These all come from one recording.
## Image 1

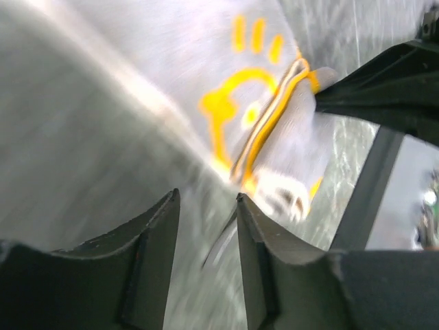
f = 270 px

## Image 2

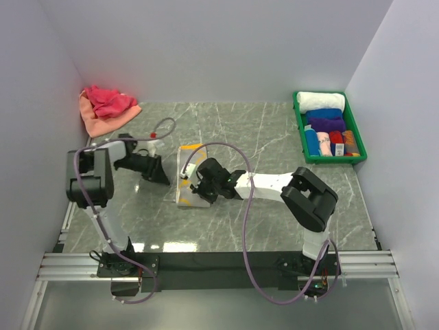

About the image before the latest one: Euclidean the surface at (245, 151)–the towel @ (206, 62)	0.06m.
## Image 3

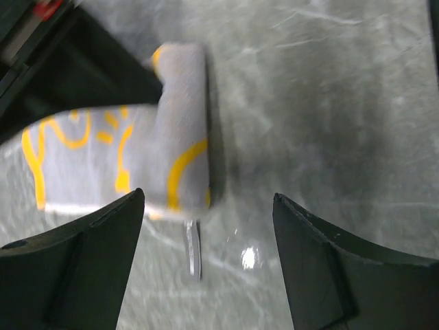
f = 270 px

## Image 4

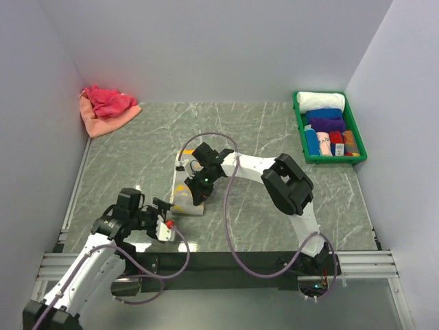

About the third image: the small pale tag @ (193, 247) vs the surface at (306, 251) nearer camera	The surface at (306, 251).
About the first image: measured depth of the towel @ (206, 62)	0.16m.
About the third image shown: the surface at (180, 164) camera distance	0.19m.
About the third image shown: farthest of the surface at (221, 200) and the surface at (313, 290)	The surface at (221, 200).
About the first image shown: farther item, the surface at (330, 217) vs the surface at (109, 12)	The surface at (330, 217).
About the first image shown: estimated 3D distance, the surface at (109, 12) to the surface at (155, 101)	0.04m.
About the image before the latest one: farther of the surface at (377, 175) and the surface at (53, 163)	The surface at (53, 163).
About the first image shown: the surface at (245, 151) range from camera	0.19m.
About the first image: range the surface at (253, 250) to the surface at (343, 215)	0.32m.
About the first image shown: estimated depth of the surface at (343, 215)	0.36m.
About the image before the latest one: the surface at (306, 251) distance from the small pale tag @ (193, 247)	0.15m.
